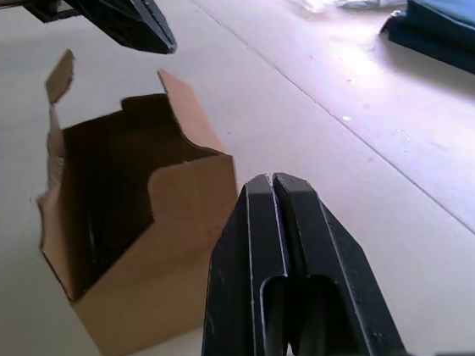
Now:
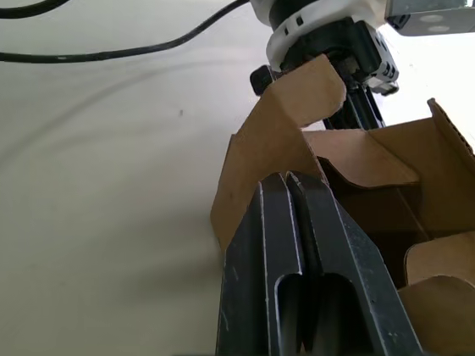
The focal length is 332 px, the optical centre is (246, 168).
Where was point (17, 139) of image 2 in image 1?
out of view
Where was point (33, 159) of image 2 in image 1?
out of view
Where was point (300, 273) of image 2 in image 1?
on the gripper
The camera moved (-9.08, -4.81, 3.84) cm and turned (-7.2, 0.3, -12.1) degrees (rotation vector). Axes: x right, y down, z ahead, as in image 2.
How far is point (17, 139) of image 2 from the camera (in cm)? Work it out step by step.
Same point in image 1: out of view, so can't triangulate
Depth by eye ≈ 17.8 cm
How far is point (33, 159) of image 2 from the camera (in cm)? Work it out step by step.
Same point in image 1: out of view, so can't triangulate
Depth by eye ≈ 17.4 cm
